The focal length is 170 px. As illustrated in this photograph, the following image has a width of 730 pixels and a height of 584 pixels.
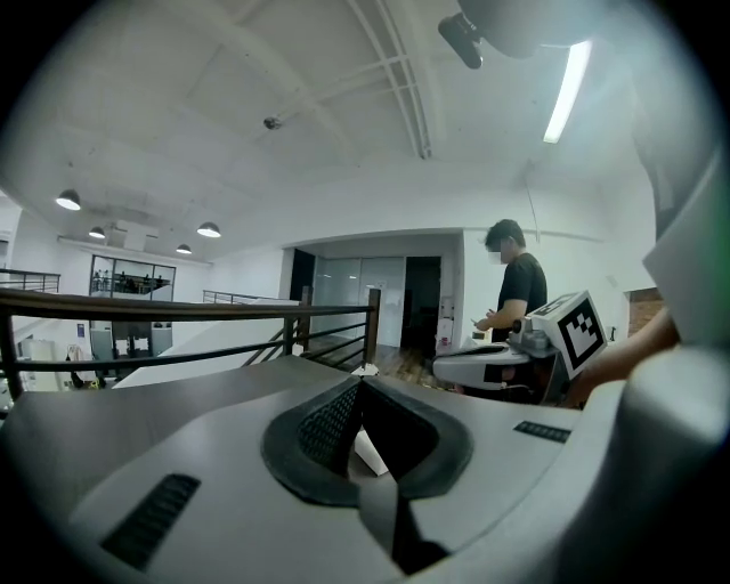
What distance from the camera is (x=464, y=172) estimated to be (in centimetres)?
210.2

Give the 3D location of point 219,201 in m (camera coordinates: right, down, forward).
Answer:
(-3.931, -2.522, 3.624)

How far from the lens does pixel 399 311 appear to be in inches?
176.47

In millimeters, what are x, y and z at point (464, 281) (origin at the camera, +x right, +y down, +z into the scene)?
(1371, -152, 2106)

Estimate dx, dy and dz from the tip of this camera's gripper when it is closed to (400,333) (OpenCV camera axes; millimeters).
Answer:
(1011, 1032, 4303)

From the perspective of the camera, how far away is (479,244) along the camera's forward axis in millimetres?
2049

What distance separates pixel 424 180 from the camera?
2341mm

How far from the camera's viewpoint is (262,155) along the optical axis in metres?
2.470

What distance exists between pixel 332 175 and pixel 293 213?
1.148m

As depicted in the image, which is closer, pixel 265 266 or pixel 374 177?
pixel 374 177

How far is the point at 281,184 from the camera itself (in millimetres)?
3413

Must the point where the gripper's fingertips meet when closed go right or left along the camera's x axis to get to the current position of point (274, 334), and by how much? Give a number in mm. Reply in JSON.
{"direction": "left", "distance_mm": 1520}

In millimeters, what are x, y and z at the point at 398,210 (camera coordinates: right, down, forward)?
(562, -1270, 2485)

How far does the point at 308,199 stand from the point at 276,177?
0.972 meters

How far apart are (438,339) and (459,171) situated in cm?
303.4

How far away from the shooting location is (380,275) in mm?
4764

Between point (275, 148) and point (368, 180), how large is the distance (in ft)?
5.934

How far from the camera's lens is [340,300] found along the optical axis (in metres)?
5.194

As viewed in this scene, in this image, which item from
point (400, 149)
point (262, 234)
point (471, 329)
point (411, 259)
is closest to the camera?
point (471, 329)

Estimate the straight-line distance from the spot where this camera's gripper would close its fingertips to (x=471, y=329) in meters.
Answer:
2.422

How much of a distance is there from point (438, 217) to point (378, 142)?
158.7 centimetres

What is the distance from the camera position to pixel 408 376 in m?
2.610

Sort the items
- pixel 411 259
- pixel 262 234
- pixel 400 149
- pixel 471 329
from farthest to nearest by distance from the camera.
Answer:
pixel 411 259 → pixel 262 234 → pixel 400 149 → pixel 471 329

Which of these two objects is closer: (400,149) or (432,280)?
(400,149)

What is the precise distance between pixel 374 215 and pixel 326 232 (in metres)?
0.934

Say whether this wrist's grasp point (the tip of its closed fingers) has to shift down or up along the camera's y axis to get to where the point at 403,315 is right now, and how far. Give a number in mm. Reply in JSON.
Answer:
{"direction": "down", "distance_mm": 556}

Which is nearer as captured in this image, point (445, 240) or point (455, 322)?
point (455, 322)
